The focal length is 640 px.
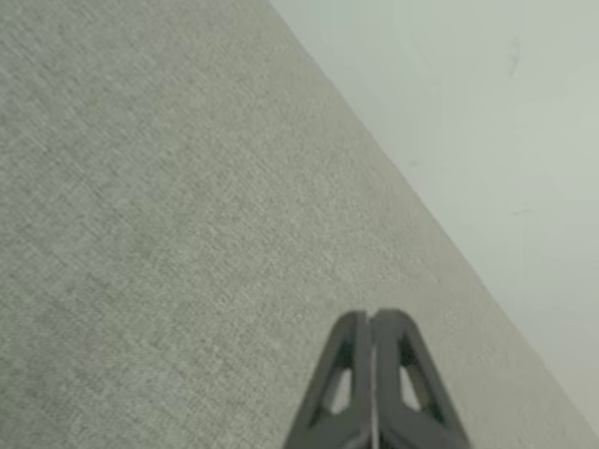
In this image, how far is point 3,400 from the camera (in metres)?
0.143

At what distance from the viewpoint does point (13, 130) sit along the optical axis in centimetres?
17.7

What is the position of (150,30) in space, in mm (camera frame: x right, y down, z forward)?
(-57, -74, 251)

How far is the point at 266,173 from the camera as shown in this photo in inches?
10.39

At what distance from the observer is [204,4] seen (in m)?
0.296

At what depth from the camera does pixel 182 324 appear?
191mm

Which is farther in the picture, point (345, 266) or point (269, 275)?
point (345, 266)

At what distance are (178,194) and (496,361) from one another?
0.771 ft

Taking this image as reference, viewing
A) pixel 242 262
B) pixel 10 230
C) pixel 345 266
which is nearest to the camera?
pixel 10 230

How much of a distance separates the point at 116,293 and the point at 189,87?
0.335 ft

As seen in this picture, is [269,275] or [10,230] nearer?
[10,230]

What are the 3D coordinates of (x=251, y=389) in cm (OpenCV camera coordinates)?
(-1.5, 5.2, 20.0)

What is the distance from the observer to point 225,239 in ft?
0.730

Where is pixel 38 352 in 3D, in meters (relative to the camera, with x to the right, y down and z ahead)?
(-0.061, 0.030, 0.154)

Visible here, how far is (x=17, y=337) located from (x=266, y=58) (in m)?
0.208

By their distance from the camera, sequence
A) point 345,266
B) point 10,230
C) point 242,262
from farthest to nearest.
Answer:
1. point 345,266
2. point 242,262
3. point 10,230

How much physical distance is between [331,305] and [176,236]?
0.254 feet

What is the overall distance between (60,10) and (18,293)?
0.340 feet

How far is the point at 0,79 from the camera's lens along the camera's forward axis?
0.596 ft

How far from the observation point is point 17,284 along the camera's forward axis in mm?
158

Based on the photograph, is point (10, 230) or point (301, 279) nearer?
point (10, 230)

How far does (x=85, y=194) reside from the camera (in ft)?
0.609

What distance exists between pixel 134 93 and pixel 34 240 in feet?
0.249
